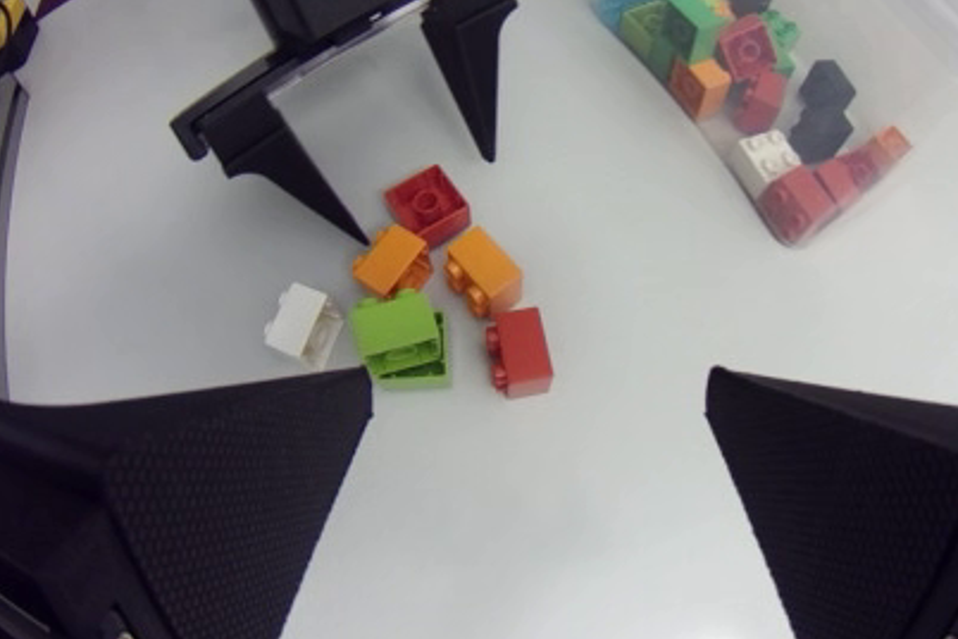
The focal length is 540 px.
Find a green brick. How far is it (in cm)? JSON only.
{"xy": [394, 330], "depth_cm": 19.6}
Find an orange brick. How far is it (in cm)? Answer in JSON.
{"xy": [389, 268], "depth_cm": 23.3}
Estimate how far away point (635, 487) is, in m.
0.224
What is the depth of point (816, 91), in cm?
21.3
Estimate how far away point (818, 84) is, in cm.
21.0
